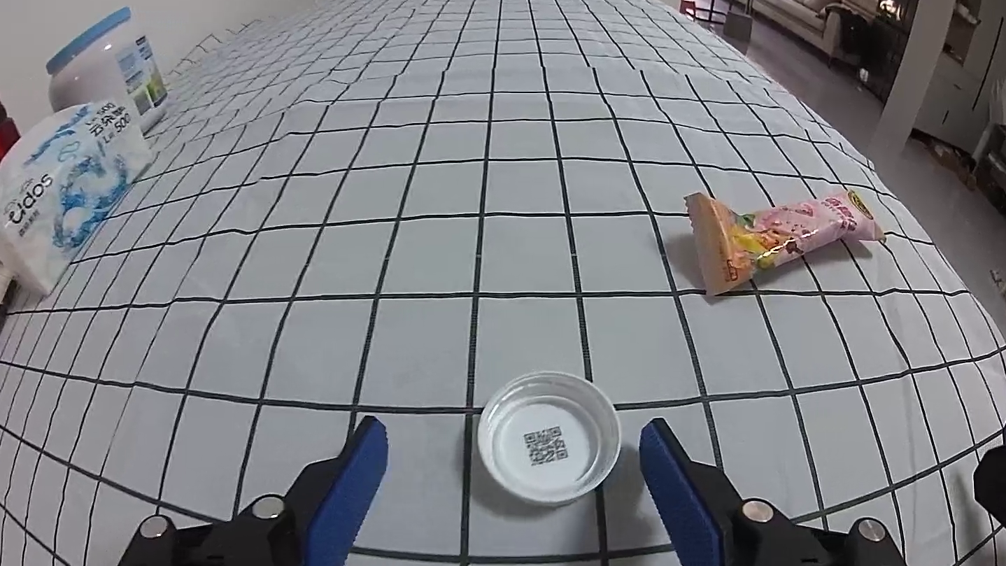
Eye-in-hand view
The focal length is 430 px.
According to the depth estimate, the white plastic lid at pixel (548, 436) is 5.0 inches from the camera.
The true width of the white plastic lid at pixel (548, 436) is 1.7 inches.
